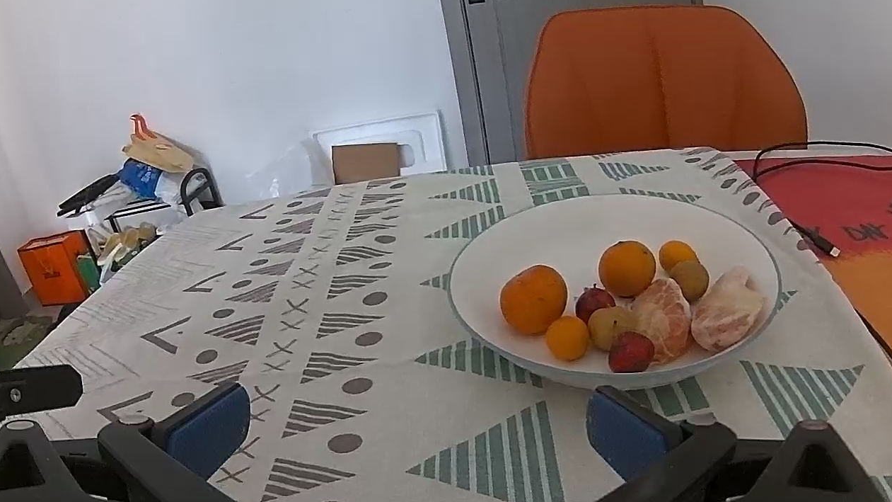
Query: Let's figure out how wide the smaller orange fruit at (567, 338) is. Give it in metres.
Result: 0.024 m
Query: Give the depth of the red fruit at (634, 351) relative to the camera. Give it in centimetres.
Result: 24.9 cm
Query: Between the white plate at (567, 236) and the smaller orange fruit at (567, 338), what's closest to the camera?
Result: the smaller orange fruit
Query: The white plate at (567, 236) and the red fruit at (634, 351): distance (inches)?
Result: 5.6 in
